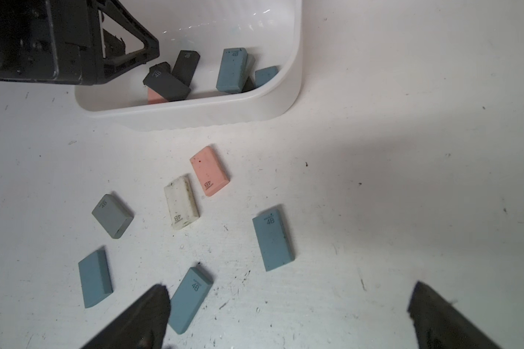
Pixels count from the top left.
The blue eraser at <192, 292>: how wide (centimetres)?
Maybe 2.7 cm.
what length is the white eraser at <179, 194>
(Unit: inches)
Best guess, 1.9 in.
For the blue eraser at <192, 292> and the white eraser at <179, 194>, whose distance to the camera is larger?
The white eraser.
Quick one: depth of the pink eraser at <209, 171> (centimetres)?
The pink eraser at <209, 171> sits about 25.3 cm away.
